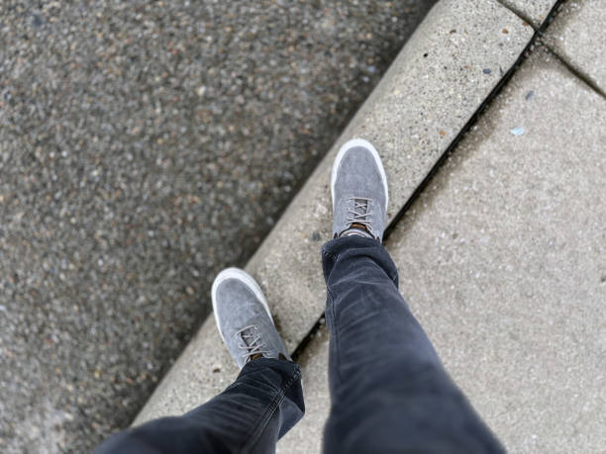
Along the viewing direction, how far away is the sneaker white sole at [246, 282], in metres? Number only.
0.937
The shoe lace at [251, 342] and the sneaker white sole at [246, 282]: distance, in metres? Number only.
0.114
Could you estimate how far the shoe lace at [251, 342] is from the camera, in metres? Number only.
0.919
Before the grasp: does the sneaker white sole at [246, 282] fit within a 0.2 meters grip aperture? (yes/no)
Yes.
